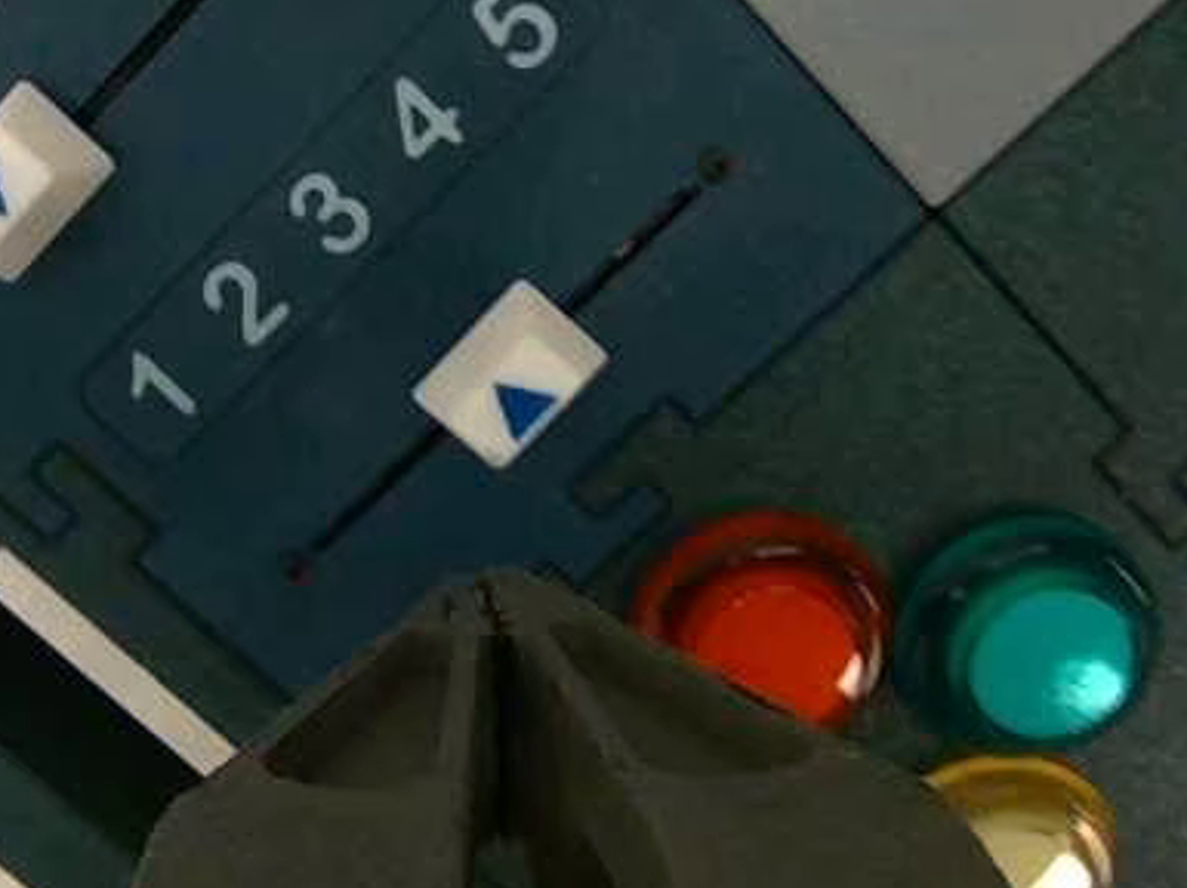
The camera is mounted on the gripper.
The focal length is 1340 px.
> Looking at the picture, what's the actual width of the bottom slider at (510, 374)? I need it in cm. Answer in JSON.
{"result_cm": 2}
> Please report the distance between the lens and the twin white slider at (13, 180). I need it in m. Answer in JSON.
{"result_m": 0.14}
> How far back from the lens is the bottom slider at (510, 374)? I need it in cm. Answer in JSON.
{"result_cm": 15}
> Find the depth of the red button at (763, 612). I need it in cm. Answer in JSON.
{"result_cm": 16}
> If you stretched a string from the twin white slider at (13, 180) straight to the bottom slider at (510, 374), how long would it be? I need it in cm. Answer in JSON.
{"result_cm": 6}
